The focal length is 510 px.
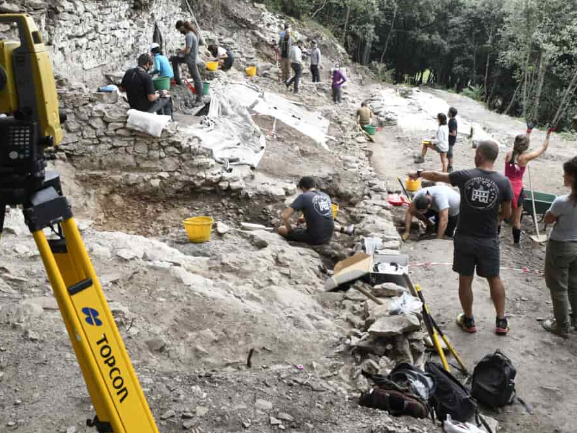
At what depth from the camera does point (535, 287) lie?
551cm

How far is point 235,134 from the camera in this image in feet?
26.7

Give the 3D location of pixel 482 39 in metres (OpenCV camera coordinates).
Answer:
(11.26, -10.30, 29.22)

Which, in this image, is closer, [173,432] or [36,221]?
[36,221]

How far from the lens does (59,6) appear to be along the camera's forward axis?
26.0 ft

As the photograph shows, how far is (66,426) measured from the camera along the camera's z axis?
7.92ft

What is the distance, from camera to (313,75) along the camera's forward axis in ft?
51.0

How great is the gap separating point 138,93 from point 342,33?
21.3 metres

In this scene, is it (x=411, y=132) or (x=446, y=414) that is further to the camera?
(x=411, y=132)

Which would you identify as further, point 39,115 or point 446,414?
point 446,414

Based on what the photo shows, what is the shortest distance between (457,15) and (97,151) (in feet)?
92.1

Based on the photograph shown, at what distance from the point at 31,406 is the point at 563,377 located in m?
3.56

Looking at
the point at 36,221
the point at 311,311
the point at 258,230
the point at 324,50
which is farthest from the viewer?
the point at 324,50

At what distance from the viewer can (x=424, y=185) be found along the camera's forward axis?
29.1 ft

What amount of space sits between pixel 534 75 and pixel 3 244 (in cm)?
2622

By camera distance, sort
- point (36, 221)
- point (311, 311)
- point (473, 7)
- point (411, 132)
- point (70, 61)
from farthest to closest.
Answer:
point (473, 7), point (411, 132), point (70, 61), point (311, 311), point (36, 221)

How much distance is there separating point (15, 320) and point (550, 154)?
1256cm

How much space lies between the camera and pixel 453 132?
9.92 meters

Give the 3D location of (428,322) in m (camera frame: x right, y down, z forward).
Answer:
(1.11, 0.84, 4.08)

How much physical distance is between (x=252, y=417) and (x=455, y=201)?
468cm

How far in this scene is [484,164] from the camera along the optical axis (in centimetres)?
402

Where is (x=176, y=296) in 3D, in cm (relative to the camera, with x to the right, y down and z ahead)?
(-82, 58, 379)

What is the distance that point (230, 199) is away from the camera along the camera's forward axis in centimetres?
701
